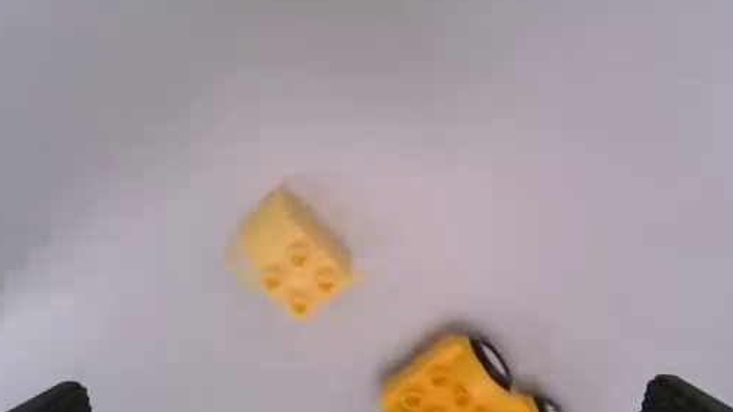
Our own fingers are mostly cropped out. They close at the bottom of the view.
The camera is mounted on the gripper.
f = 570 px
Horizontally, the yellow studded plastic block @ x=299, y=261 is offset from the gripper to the left.
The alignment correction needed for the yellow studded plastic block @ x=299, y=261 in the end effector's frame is 0.028 metres to the left and 0.052 metres down.
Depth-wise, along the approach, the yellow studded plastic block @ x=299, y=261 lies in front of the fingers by 0.131 metres.
